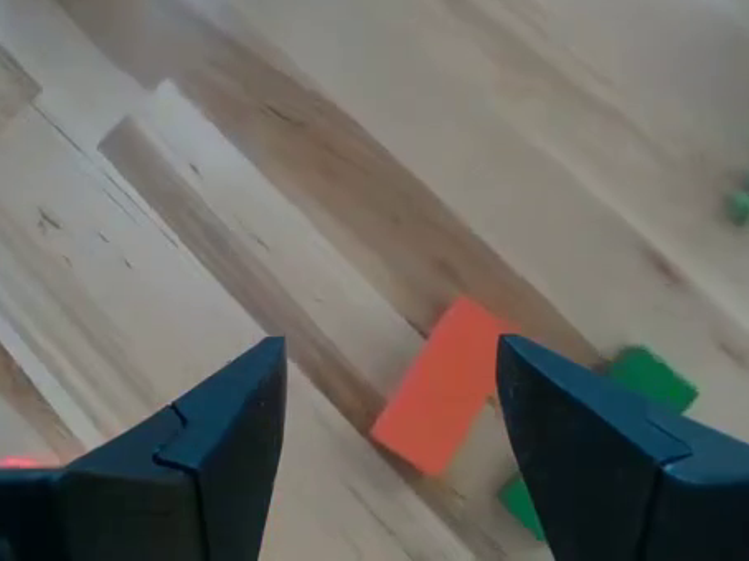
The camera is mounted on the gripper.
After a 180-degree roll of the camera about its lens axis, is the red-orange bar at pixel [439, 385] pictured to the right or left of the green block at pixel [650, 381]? right
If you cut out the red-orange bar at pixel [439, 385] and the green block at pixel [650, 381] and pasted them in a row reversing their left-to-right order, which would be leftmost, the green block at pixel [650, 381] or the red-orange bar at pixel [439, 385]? the green block
